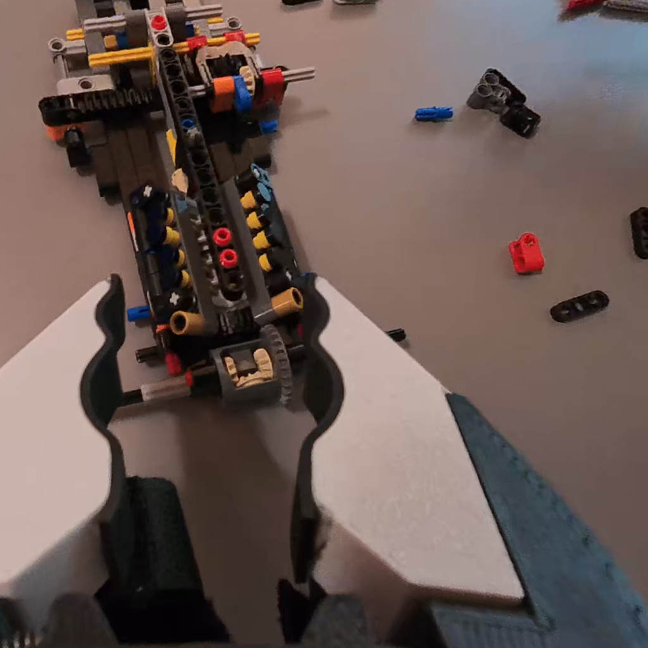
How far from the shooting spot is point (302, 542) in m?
0.075

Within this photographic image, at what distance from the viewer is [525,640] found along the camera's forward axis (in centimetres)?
6.2

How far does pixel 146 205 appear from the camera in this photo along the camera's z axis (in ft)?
0.543

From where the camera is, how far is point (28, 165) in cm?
19.2

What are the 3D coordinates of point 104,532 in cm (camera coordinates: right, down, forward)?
(-3.1, 2.9, 6.4)

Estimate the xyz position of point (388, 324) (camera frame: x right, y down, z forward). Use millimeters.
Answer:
(21, 1, 210)

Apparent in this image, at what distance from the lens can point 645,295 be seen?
0.245 meters

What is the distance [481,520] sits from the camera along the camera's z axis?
0.247 feet

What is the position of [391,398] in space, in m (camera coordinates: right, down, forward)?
(0.010, 0.014, 0.095)

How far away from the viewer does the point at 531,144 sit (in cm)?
26.1

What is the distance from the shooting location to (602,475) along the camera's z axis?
0.210 metres

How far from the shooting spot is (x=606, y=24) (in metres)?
0.302
